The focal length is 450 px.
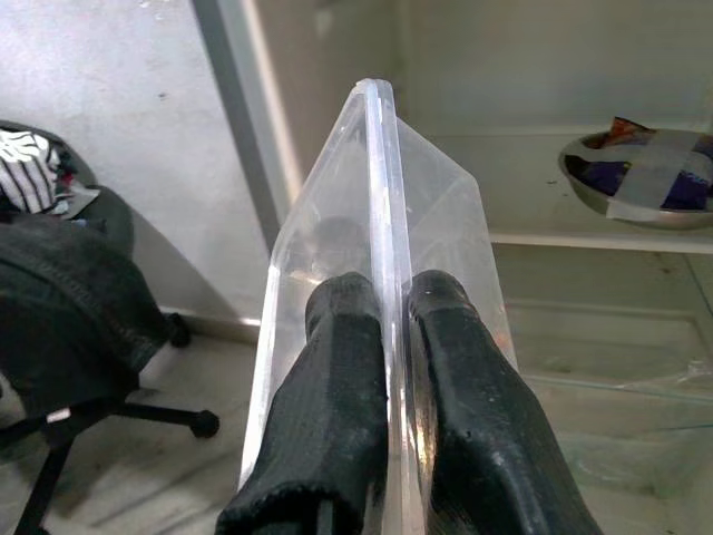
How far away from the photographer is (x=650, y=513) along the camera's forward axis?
0.539 metres

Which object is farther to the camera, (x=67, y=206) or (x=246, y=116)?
(x=67, y=206)

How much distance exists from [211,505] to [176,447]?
0.523ft

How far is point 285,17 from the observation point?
0.912 ft

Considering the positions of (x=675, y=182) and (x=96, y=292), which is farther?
(x=96, y=292)

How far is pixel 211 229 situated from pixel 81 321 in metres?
0.356

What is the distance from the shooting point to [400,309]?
0.090 meters

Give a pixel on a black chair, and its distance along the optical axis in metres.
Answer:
[113,221], 0.864 metres

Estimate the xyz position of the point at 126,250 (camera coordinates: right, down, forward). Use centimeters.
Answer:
(-43.6, -3.0, 84.0)

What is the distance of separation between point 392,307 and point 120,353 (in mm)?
723

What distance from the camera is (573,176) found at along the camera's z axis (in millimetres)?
386

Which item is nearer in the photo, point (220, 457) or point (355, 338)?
point (355, 338)

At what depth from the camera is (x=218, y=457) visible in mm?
923

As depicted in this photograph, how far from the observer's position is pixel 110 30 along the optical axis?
0.755 meters

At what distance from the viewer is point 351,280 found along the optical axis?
8.9 centimetres

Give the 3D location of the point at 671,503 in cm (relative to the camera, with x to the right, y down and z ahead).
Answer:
(36.9, 27.9, 53.2)

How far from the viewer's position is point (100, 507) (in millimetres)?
882

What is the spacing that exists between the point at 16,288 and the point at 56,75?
1.528 feet
